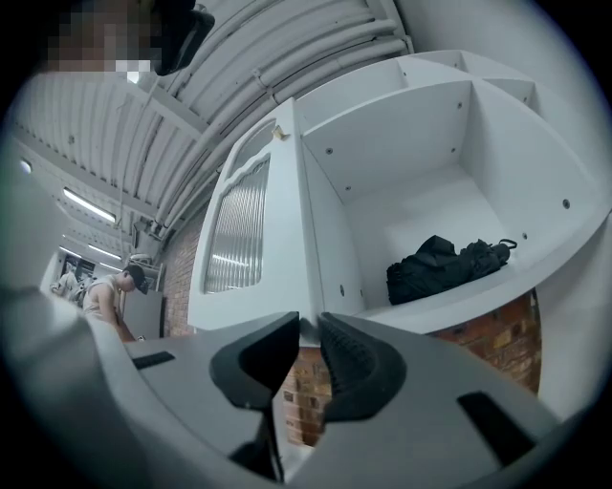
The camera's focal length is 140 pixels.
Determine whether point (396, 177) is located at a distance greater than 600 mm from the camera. no
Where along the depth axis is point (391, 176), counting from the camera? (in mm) 334 mm
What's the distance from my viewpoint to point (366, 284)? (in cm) 31.2 cm
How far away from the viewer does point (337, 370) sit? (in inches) 3.0 in
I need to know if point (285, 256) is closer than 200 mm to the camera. yes
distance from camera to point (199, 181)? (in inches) 49.8 in
